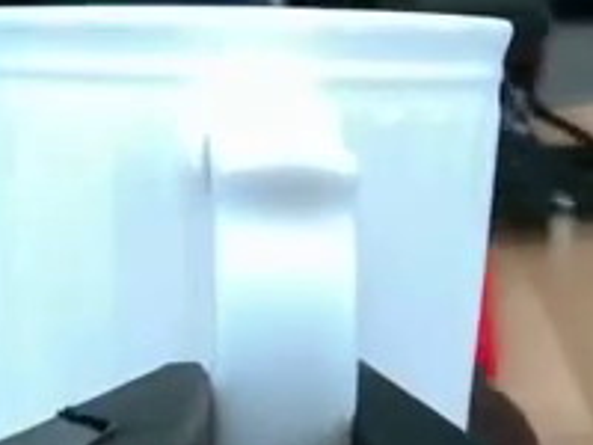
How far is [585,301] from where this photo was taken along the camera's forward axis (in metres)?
0.546

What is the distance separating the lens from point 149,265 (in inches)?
4.51

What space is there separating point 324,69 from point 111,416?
2.08 inches

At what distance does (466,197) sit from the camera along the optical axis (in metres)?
0.129

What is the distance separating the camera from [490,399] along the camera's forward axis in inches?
17.78

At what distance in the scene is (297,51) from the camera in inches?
4.59

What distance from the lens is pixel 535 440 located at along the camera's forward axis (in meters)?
0.433

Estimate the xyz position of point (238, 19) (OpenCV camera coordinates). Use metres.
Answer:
(-0.007, -0.024, 0.114)

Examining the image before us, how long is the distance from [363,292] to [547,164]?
0.519 m

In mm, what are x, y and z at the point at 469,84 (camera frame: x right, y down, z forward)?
(21, -17, 126)

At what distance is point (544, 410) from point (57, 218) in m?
0.396

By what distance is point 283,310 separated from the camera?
0.098 meters

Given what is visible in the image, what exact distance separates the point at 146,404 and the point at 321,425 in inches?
0.66

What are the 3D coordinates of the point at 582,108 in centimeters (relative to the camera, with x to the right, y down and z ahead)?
(20.3, -8.2, 74.1)

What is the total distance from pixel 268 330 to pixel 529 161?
1.797ft

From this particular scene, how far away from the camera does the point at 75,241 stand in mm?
115

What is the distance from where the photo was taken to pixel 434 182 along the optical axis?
0.127 meters
